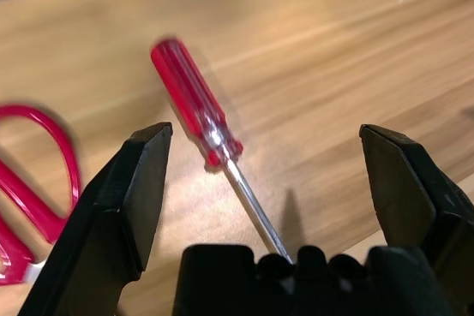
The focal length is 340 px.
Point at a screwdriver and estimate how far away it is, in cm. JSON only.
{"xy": [189, 95], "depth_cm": 19.8}
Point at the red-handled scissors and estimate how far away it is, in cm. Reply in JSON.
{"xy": [22, 193], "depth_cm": 18.0}
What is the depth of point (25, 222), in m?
0.178
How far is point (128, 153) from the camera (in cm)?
9.7
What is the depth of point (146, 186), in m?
0.098
